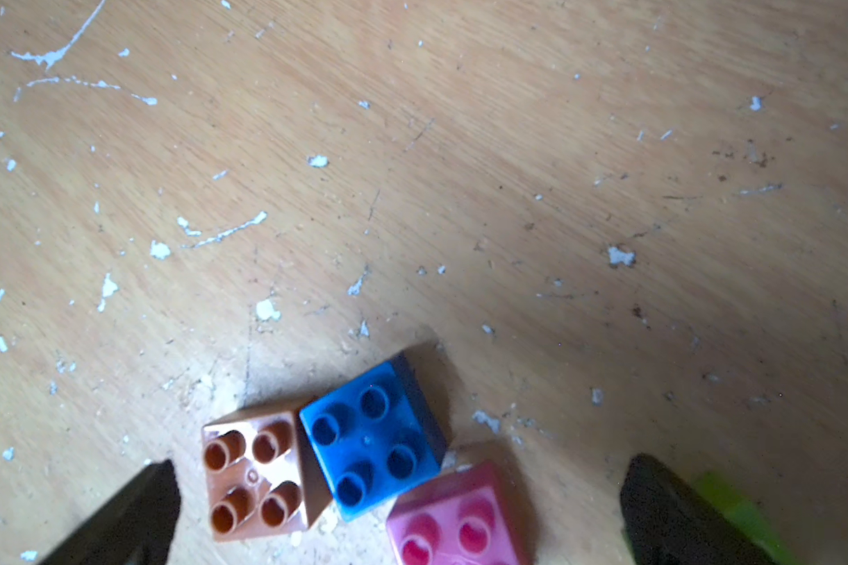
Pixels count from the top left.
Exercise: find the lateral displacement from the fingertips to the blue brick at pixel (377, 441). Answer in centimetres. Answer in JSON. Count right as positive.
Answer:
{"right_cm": -0.4}
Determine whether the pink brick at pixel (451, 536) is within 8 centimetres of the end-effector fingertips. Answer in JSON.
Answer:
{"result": true}
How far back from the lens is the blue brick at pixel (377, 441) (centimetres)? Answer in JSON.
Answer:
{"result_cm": 13.1}
